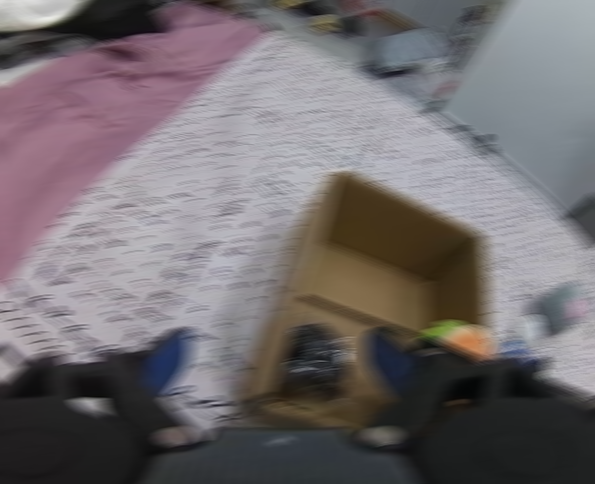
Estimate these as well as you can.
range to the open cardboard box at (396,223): 32.0 centimeters
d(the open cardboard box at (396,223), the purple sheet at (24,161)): 41.0 centimeters
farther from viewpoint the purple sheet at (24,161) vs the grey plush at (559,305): The grey plush
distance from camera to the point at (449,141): 58.8 centimeters
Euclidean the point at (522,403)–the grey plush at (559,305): 44.4 centimeters
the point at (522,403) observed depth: 6.2 centimeters
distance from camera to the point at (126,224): 31.1 centimeters
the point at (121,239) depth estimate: 30.1 centimeters
